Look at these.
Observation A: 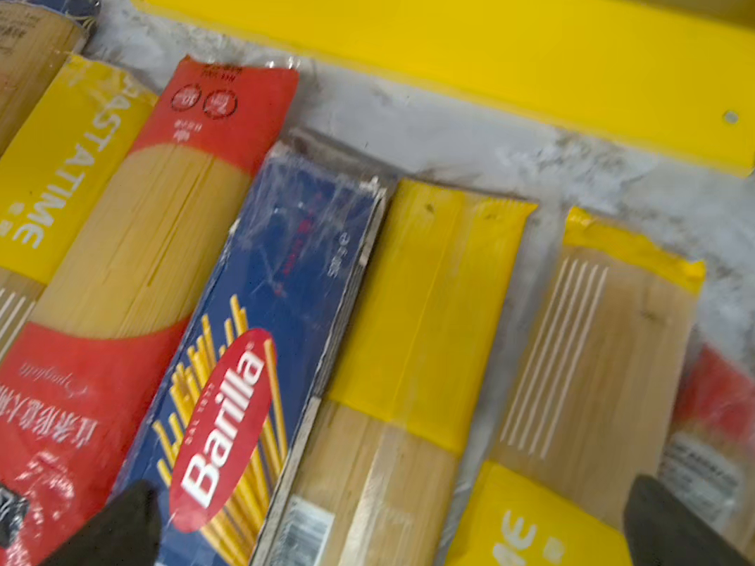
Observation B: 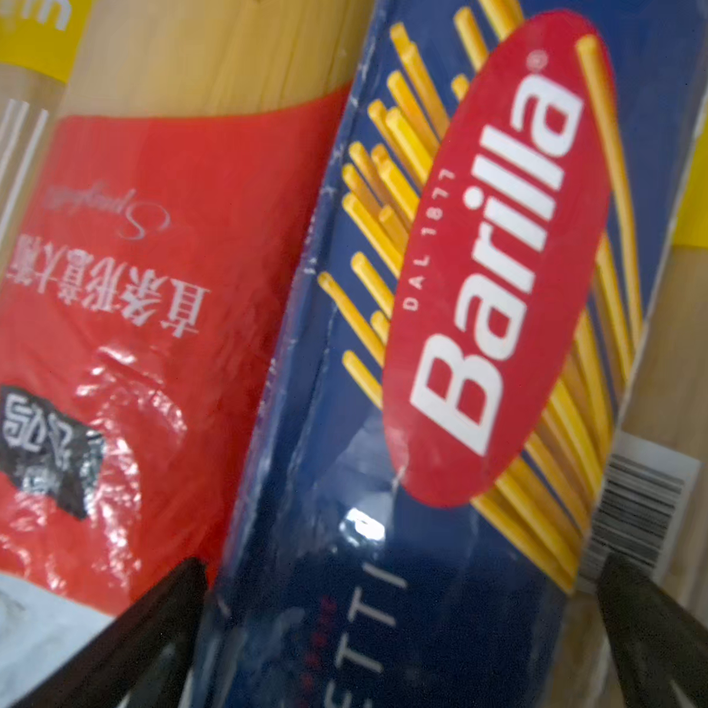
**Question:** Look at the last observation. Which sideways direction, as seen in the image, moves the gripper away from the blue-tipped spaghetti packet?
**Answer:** left

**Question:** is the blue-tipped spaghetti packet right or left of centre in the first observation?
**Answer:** left

